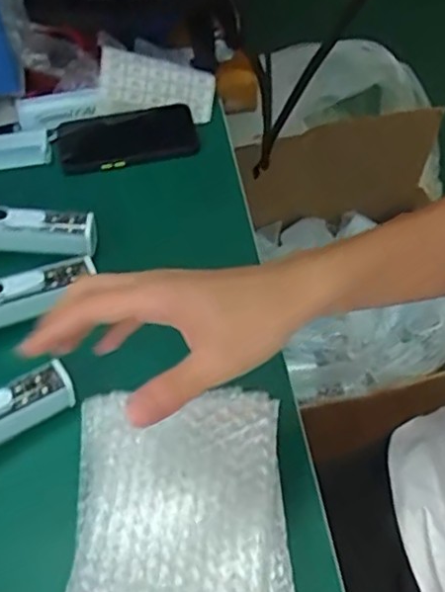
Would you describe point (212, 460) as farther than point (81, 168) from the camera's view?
No

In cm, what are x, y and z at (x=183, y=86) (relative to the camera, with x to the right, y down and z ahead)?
(-4.4, -23.4, 72.5)

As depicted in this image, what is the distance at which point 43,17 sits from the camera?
2.167 ft

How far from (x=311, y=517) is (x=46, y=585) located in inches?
7.92

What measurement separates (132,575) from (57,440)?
12.9 cm

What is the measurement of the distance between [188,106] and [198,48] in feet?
0.247

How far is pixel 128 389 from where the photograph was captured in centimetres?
47.9

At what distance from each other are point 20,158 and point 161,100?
0.554ft

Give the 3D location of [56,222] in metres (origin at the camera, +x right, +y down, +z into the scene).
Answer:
(-0.149, -0.066, 0.578)

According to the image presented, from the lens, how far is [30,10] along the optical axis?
646 mm

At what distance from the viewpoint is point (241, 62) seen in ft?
2.522

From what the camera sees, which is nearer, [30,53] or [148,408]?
[148,408]

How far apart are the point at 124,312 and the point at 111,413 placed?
0.146m

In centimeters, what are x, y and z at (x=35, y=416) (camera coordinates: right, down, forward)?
(-14.2, 9.1, 48.3)

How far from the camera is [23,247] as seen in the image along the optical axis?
590mm

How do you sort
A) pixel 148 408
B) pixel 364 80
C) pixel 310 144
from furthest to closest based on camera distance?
1. pixel 364 80
2. pixel 310 144
3. pixel 148 408

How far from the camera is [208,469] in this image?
0.455 meters

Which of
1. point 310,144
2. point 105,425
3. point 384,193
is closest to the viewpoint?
point 105,425

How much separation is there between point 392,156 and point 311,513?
0.810 meters

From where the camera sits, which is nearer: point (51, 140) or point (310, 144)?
point (51, 140)

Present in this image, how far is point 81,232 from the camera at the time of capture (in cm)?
58.4

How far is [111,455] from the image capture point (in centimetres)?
45.4

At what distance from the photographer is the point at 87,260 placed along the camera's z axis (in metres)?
0.559
